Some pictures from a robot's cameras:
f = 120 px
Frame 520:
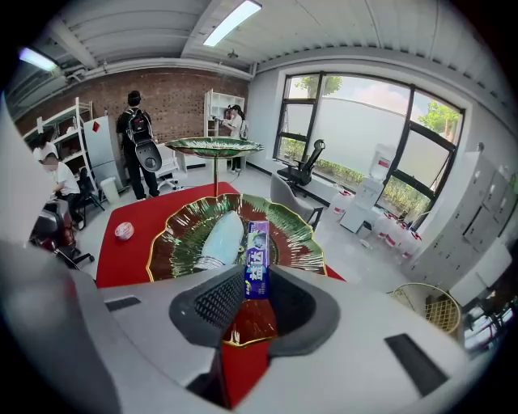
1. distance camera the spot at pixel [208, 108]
2.32 m
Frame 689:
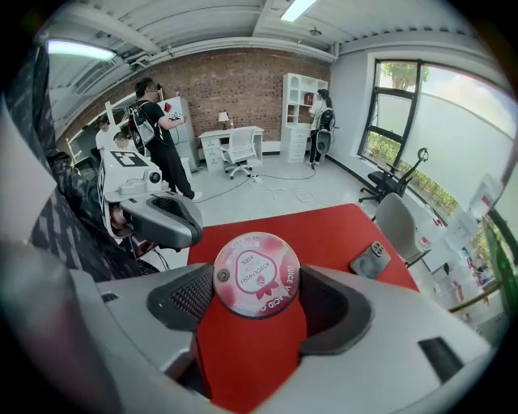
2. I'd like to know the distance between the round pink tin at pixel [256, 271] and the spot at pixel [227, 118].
2.95 m
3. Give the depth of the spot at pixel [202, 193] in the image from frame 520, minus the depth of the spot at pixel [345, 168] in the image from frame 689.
-1.91 m
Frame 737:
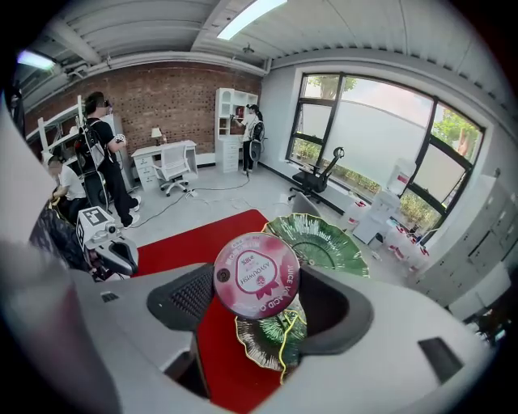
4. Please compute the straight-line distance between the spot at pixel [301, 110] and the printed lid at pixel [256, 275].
3.48 m
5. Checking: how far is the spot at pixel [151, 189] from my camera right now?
2.05 m
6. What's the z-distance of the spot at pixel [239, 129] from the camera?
3.00 m
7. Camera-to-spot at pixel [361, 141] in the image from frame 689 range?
2.10 m
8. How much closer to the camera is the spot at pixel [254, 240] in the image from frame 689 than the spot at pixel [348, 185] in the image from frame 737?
2.08 m
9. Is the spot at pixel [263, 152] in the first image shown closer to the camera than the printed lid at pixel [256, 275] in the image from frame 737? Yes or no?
no
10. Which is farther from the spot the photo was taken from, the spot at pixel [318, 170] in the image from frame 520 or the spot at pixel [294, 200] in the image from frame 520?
the spot at pixel [318, 170] in the image from frame 520
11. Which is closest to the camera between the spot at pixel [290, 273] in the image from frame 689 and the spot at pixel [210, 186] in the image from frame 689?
the spot at pixel [290, 273] in the image from frame 689
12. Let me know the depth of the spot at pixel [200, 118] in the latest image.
2.37 m
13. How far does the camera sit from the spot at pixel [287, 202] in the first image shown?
0.89 m
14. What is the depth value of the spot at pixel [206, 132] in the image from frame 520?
2.66 m
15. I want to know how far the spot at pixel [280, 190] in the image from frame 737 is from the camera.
2.53 m
